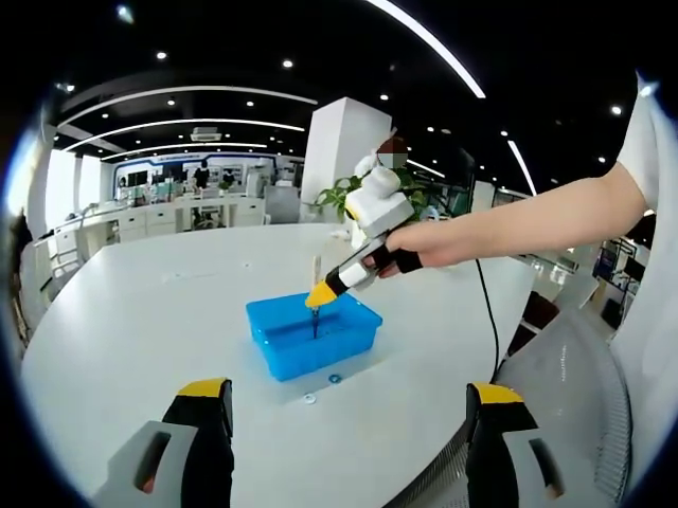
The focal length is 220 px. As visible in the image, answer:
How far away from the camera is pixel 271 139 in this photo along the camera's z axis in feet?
13.693

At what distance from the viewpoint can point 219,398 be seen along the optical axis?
0.073 m

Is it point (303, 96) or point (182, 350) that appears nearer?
point (182, 350)

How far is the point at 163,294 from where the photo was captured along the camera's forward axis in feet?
1.187

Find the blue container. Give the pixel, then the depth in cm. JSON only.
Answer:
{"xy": [287, 355], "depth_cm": 23.2}

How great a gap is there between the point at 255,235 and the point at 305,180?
2.939 m

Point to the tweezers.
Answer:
[315, 319]

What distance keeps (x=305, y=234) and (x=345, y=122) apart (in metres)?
2.583

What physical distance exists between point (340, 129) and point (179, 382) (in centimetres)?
329.1

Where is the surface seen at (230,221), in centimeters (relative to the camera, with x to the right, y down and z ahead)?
(-159.6, -69.7, 259.0)

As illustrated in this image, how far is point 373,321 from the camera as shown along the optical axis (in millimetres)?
327

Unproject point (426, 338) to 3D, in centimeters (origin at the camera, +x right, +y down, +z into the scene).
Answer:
(13.5, 11.5, 37.4)

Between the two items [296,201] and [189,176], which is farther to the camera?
[189,176]

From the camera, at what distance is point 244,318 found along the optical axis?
357 mm

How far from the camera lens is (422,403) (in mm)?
236

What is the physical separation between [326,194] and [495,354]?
748 mm

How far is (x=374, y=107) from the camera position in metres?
2.733

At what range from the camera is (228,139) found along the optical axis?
3807mm

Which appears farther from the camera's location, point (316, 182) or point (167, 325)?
point (316, 182)
